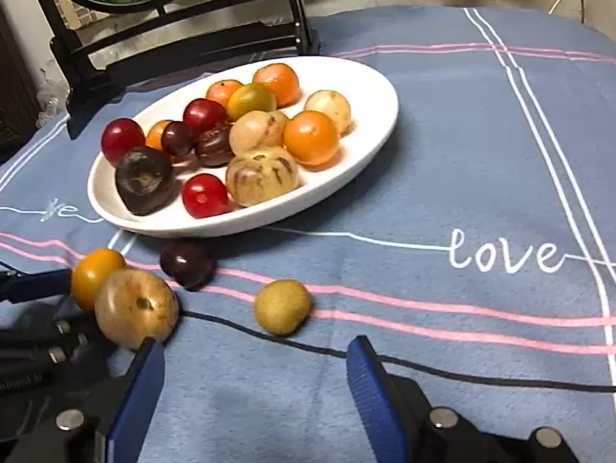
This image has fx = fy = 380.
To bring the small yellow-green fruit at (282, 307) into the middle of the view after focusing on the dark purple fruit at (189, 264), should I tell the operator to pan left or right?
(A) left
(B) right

(B) right

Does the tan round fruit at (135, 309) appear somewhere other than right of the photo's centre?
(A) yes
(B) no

(A) yes

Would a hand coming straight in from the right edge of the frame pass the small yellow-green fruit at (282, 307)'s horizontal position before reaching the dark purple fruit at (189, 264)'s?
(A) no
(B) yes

(B) yes

